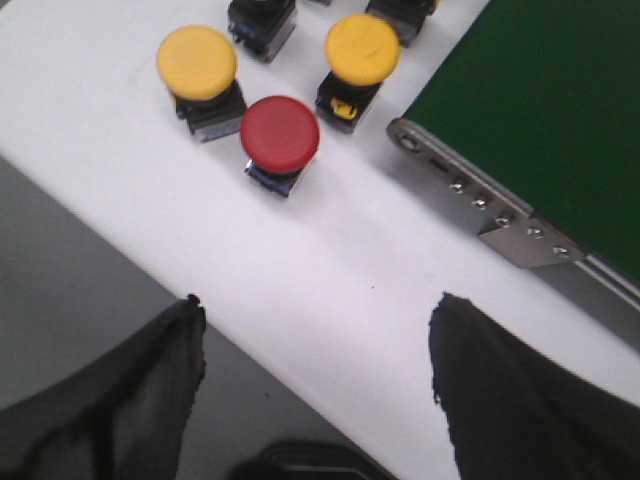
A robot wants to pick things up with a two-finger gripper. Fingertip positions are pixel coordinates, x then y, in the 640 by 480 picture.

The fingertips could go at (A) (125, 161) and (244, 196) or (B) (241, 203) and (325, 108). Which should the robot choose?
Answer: B

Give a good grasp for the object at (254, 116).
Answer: [[222, 151], [337, 150]]

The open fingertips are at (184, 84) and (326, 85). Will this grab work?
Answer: No

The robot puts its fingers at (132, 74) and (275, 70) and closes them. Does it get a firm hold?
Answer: Yes

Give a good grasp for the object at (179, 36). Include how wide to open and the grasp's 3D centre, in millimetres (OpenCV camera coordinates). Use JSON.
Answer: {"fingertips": [[150, 104], [260, 71]], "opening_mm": 60, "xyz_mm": [-61, -70, 264]}

